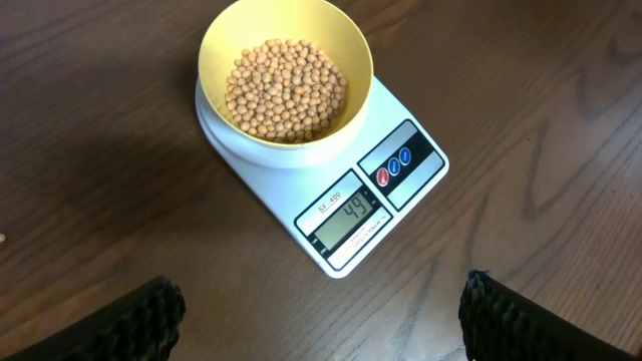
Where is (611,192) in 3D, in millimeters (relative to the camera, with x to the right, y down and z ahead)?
(300, 11, 337)

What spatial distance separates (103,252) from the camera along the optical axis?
0.831 feet

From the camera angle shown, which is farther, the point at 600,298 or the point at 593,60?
the point at 593,60

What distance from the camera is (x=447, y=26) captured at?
1.173ft

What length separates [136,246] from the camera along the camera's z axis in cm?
25.8

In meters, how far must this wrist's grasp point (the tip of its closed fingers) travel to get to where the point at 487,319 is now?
0.045

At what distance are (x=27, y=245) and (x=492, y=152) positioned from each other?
41.1 centimetres

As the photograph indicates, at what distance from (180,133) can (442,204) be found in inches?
9.70

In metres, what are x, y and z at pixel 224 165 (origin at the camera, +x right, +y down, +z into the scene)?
(-0.086, -0.013, 0.283)

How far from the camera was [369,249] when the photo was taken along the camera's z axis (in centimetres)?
26.9

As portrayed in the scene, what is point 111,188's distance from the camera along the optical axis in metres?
0.266

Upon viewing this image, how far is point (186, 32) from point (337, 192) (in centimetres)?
21.2

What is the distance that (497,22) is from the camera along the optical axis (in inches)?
14.56

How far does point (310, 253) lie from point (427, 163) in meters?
0.131

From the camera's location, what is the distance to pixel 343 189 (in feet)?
0.892

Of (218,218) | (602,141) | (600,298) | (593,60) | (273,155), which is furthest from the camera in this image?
(593,60)

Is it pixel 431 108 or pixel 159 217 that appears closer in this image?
pixel 159 217

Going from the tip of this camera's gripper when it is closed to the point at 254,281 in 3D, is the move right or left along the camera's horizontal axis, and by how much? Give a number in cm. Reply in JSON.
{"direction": "left", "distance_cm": 5.5}

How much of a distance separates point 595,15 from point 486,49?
0.168 m

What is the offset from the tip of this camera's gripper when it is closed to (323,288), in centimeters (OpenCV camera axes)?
(0.1, 5.5, 17.5)

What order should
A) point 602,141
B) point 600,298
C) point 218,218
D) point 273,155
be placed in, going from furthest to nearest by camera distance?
point 602,141, point 600,298, point 218,218, point 273,155

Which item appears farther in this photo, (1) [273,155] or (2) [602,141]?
(2) [602,141]

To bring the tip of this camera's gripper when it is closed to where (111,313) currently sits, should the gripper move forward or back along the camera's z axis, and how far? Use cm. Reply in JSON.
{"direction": "back", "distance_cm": 2.5}

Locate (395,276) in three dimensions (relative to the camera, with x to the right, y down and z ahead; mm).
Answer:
(62, 82, 282)

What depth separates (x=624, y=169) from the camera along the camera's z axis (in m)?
0.346

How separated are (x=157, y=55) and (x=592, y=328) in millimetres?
474

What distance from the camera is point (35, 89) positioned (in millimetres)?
277
